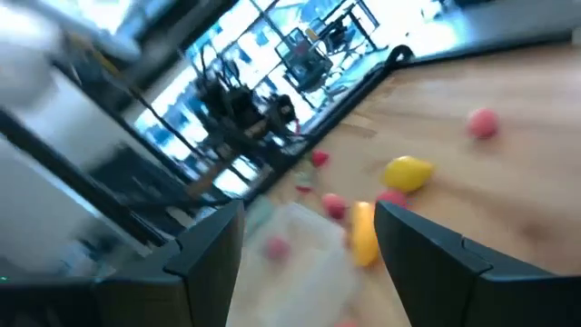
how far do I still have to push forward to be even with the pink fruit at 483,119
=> Around 23.3 centimetres to go.
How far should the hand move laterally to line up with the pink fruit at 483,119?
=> Something like 20.9 centimetres to the right.
